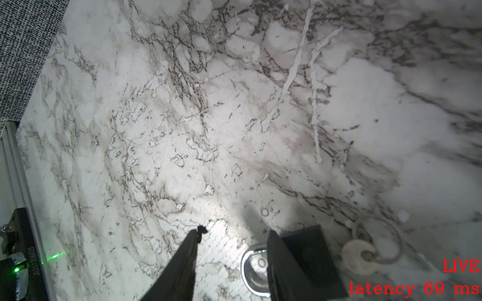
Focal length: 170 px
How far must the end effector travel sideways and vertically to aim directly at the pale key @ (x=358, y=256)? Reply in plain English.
Relative to where the gripper currently aims, the pale key @ (x=358, y=256) lies 0.068 metres right and 0.003 metres down.
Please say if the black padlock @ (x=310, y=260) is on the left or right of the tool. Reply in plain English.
Relative to my fingers, the black padlock @ (x=310, y=260) is on my right.
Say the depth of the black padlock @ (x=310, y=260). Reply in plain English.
In camera coordinates, the black padlock @ (x=310, y=260) has a depth of 0.090 metres.
